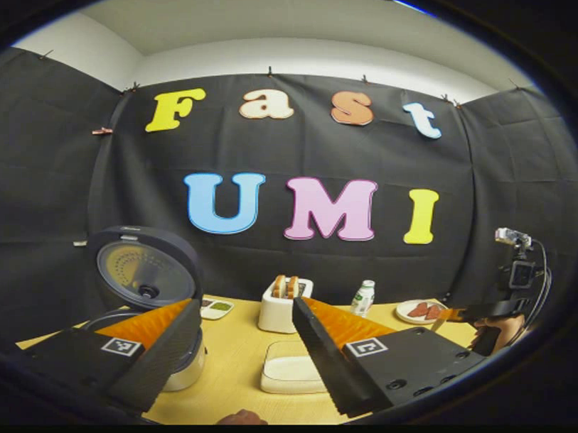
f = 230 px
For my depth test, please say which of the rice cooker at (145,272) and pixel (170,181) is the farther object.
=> Pixel (170,181)
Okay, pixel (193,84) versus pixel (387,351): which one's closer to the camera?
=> Pixel (387,351)
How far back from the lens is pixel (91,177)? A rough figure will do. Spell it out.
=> Thirty inches
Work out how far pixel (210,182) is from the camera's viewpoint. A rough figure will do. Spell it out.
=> Thirty-three inches
